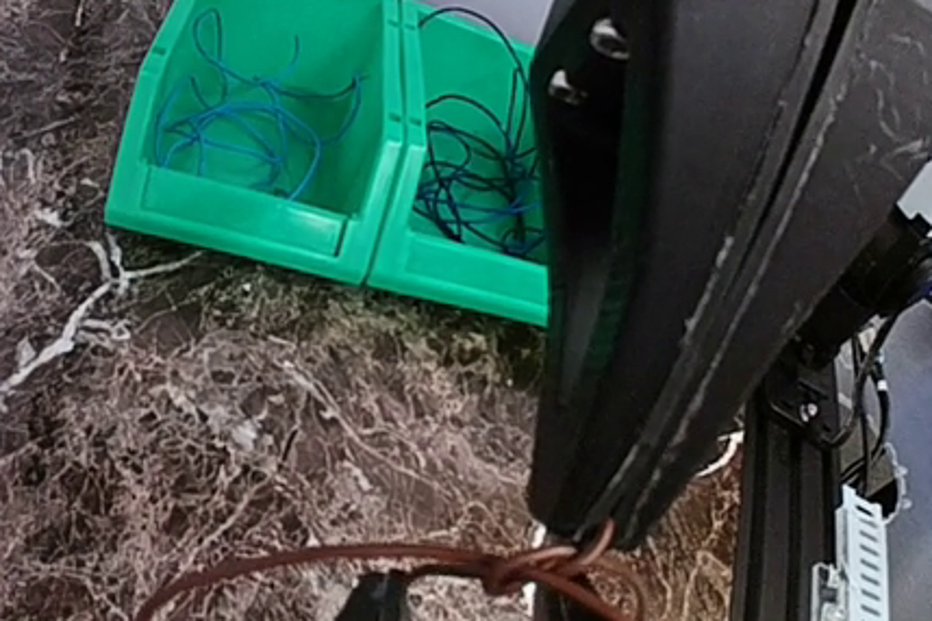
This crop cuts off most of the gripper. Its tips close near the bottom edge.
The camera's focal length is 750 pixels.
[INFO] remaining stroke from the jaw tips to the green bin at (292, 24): 0.364 metres.
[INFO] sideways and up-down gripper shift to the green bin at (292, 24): 0.100 metres left, 0.011 metres up.
